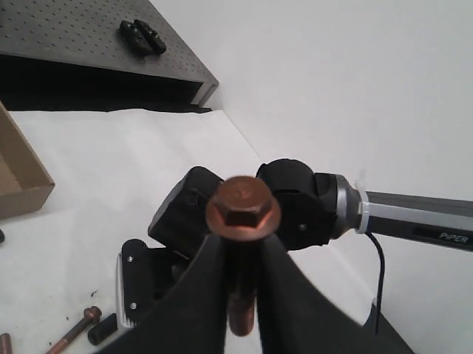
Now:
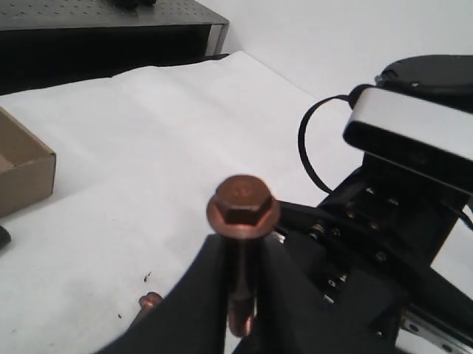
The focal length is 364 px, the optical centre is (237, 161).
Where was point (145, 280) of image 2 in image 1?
[91, 295]
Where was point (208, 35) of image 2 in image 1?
[198, 89]
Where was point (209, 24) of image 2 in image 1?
[201, 83]
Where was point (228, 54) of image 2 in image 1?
[209, 110]
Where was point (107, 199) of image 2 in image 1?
[79, 223]
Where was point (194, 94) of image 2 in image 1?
[171, 143]
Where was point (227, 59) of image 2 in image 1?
[207, 114]
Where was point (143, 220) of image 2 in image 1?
[101, 246]
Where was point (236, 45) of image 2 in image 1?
[219, 104]
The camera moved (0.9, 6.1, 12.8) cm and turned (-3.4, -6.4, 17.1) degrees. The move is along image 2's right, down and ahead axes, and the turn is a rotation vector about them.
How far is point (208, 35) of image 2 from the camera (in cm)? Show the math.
In image 1: (198, 89)
Lens distortion: small
With the camera's turn undone = (198, 89) rotated by (3.4, 6.4, -17.1) degrees = (215, 76)
Parallax in y = 76 - 35 = 41 px
Pixels from centre = 76 - 161 = -85 px
Depth = (focal length * move down - pixels from centre * move ahead) / parallax = (364 * 6.1 - (-85) * 12.8) / 41 = (2220.4 - (-1088)) / 41 = 3308.4 / 41 = 80.7 cm
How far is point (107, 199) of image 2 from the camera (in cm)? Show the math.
In image 1: (79, 223)
Lens distortion: small
With the camera's turn undone = (79, 223) rotated by (3.4, 6.4, -17.1) degrees = (147, 235)
Parallax in x = 147 - 107 = 40 px
Pixels from centre = 147 - 237 = -90 px
Depth = (focal length * move right - pixels from centre * move ahead) / parallax = (364 * 0.9 - (-90) * 12.8) / 40 = (327.6 - (-1152)) / 40 = 1479.6 / 40 = 37.0 cm
